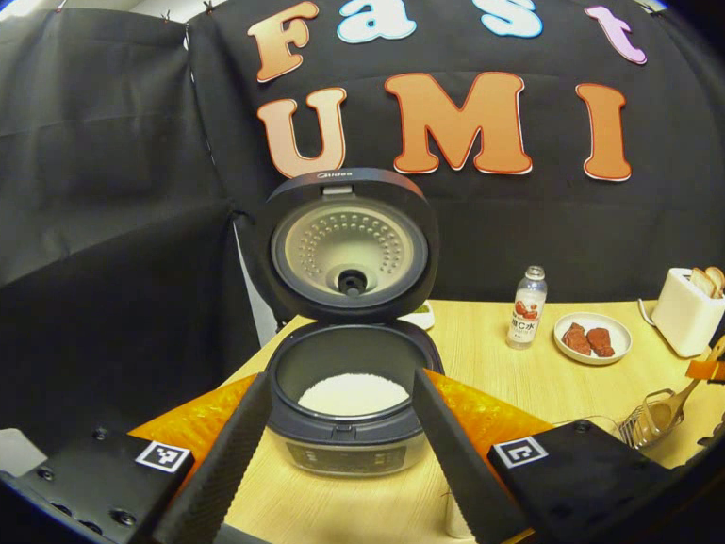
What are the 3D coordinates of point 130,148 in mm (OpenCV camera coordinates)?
(-666, -401, 608)

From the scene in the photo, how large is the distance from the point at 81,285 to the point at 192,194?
501 mm

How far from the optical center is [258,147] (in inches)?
35.72

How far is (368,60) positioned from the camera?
622mm

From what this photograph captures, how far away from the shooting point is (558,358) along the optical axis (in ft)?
1.68

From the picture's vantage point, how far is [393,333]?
43.2 cm

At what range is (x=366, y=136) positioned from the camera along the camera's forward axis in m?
0.73

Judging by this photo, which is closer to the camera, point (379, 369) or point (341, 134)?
point (379, 369)

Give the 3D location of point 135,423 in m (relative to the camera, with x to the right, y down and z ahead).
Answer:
(-0.697, 0.574, 0.634)

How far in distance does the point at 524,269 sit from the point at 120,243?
109.7cm

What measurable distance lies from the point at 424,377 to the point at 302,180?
25.9 centimetres

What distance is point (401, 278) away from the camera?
1.361 feet

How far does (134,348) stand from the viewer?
2.213 ft

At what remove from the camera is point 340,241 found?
381mm

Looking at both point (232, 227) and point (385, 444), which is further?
point (232, 227)

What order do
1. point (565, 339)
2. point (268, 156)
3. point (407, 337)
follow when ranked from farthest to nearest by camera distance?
point (268, 156), point (565, 339), point (407, 337)

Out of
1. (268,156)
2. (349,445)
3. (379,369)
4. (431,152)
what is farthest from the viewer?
(268,156)

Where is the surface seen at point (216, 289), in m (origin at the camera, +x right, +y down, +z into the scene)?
(-0.530, 0.081, 1.004)

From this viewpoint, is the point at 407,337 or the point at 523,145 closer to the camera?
the point at 407,337

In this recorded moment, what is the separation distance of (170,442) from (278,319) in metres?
1.23

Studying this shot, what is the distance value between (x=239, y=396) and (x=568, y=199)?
2.656 feet

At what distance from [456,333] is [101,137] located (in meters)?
1.11

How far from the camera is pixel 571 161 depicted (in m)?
0.57
